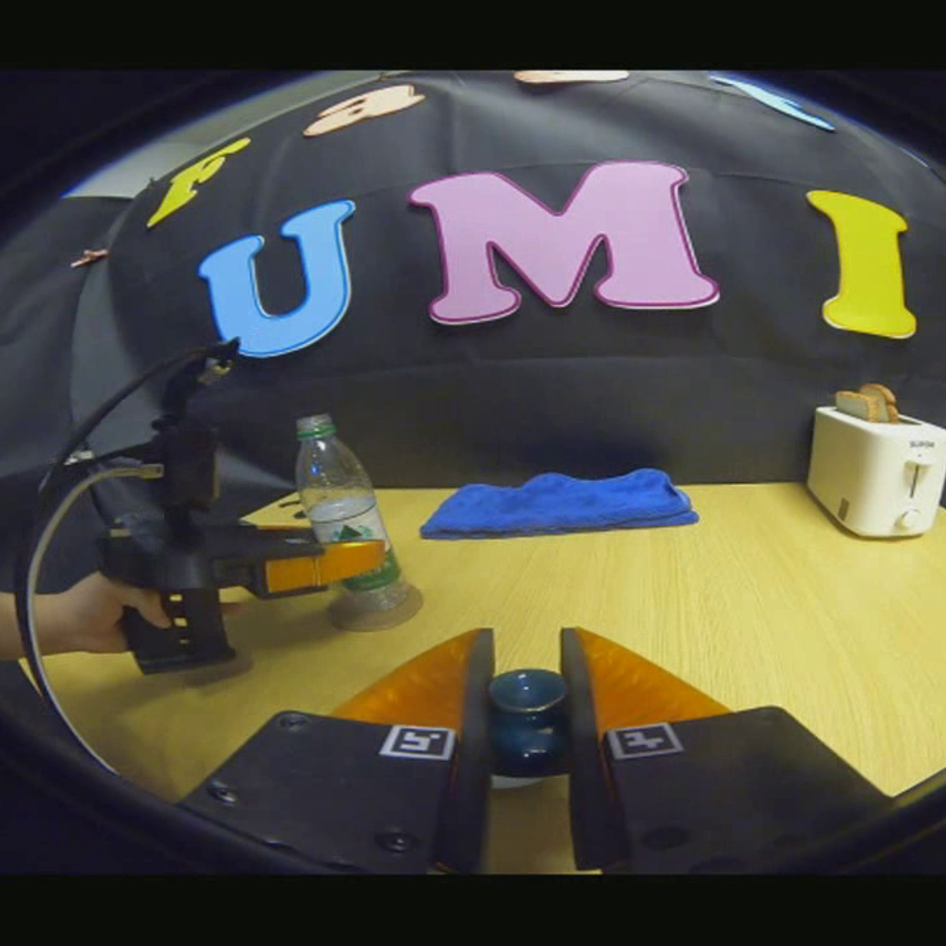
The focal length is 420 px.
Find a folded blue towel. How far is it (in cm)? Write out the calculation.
Location: (560, 503)
Edges: (434, 512), (686, 494)
Size in pixels = √((686 − 434)² + (512 − 494)²) = 253 px
True size ≈ 34.7 cm
Distance from the camera = focal length × true size / size in pixels = 420 × 34.7 / 253 = 57.6 cm
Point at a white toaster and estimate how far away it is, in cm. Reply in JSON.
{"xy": [877, 471], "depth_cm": 35.4}
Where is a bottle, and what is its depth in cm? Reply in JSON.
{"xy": [340, 505], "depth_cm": 32.7}
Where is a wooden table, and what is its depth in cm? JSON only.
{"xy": [798, 616], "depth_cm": 29.7}
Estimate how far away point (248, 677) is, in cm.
28.3
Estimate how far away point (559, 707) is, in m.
0.096
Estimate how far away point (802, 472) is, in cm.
57.6
